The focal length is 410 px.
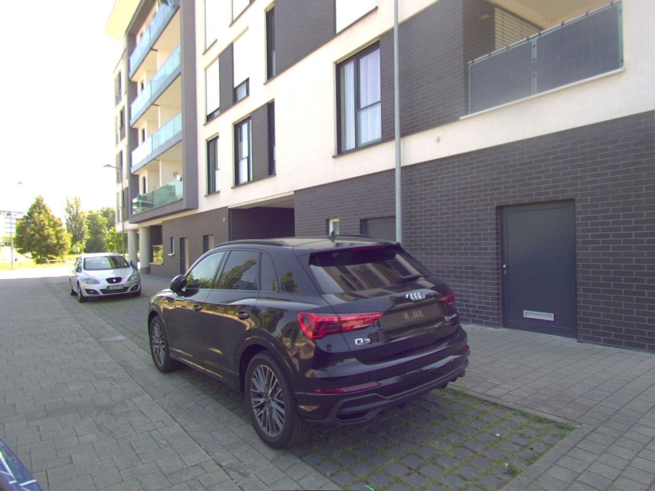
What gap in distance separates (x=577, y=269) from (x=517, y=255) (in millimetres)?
908

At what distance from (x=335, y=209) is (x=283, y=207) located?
6325 millimetres

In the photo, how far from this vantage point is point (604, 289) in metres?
5.62

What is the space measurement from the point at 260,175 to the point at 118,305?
563 cm

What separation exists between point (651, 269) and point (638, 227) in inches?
21.2

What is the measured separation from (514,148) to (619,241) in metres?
2.00

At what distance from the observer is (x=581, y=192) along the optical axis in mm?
5841

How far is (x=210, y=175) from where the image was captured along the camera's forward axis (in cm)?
1677

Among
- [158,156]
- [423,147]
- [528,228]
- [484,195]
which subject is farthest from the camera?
[158,156]

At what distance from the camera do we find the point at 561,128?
6085 mm

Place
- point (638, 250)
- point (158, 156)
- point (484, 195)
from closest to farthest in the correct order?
1. point (638, 250)
2. point (484, 195)
3. point (158, 156)

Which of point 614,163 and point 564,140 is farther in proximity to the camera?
point 564,140

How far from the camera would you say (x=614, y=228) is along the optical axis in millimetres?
5508

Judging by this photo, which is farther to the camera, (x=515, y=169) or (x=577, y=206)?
(x=515, y=169)

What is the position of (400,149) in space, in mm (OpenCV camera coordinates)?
(1423, -1853, 8081)

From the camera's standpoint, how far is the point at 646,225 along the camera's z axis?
17.3 ft

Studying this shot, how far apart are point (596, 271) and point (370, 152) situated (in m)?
4.94

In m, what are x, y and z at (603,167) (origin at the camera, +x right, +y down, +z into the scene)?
(3.73, -1.02, 5.61)

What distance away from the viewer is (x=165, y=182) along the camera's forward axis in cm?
2146

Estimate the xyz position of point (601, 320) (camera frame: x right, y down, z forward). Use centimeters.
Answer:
(371, 99, 563)

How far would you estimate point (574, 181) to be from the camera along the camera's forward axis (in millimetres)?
5881

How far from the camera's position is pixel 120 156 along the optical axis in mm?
29840

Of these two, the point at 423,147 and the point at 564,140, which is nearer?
the point at 564,140
